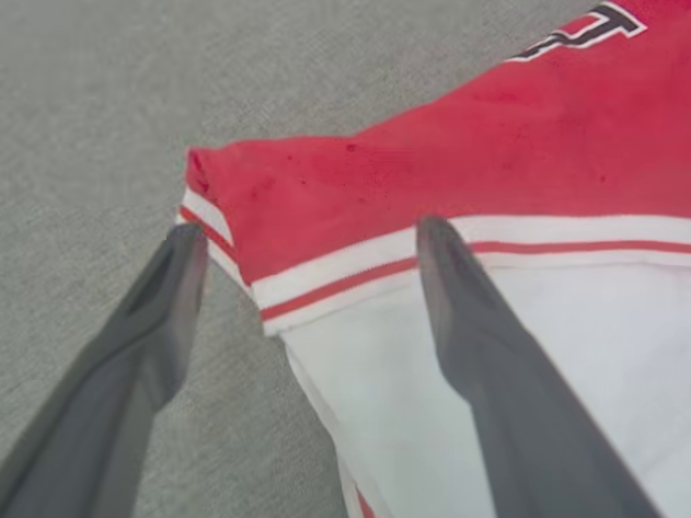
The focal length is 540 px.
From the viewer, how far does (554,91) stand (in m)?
0.222

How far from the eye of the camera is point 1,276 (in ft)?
0.716

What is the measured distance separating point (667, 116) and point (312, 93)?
151 millimetres

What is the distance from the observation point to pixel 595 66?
225mm

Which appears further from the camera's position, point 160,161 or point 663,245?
point 160,161

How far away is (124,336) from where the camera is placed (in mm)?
79

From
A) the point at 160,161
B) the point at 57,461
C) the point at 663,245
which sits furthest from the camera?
the point at 160,161

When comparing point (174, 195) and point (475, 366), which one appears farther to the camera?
point (174, 195)

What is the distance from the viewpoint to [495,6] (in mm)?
245

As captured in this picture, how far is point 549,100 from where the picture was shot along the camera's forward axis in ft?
0.724

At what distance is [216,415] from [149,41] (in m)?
0.181

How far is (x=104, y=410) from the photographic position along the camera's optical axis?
0.233ft

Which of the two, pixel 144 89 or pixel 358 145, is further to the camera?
pixel 144 89

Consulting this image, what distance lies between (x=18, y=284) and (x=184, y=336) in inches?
6.47

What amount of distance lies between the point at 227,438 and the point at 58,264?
3.90 inches

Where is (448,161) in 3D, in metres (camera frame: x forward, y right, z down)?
(0.210, 0.041, -0.039)

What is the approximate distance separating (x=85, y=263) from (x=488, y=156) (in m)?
0.168

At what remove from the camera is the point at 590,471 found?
62 mm

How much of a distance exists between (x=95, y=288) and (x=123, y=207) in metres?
0.036

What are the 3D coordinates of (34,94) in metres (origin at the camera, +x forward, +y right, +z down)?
(0.250, -0.151, -0.080)

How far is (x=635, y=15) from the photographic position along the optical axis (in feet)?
0.764

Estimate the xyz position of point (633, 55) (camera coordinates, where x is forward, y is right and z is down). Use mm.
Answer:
(226, 127, -89)

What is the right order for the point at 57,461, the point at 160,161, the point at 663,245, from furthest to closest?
the point at 160,161, the point at 663,245, the point at 57,461
